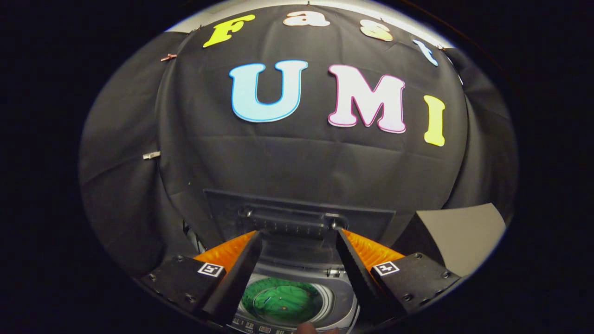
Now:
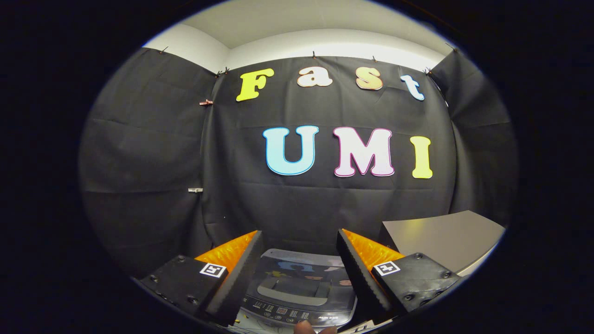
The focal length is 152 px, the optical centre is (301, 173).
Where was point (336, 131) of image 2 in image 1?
[332, 68]
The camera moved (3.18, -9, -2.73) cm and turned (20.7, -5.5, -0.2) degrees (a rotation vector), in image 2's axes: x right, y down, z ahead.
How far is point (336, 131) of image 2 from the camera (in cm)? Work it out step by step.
In image 1: (332, 68)
Lens distortion: too large to triangulate
Estimated depth: about 61.9 cm
